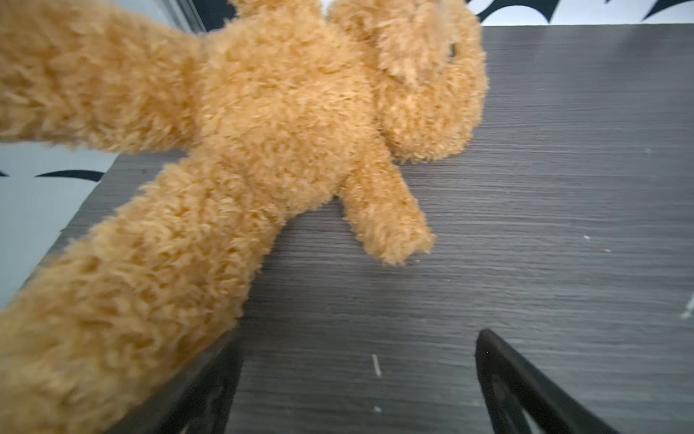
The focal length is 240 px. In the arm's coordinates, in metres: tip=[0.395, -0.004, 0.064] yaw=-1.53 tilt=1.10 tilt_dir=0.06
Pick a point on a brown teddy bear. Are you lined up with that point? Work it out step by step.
Brown teddy bear: pixel (292, 100)
Where the gripper would land if lowered straight down: (357, 362)
Offset right in the image ≈ -0.032 m
Offset up in the image ≈ 0.110 m
Image right, in the arm's axes = (cos(yaw), sin(yaw)) = (cos(-1.53), sin(-1.53)) = (0.041, -0.999)
Image up, in the arm's axes = (-sin(yaw), cos(yaw)) = (0.999, 0.041)
Move = offset right × image right + offset up × image up = -0.032 × (0.041, -0.999) + 0.110 × (0.999, 0.041) = (0.109, 0.036) m
New position = tip + move = (0.395, -0.004) + (0.109, 0.036) = (0.504, 0.032) m
Distance to move = √(0.109² + 0.036²) = 0.115 m
Lined up (within 0.02 m)? 0.115 ≥ 0.02, so no
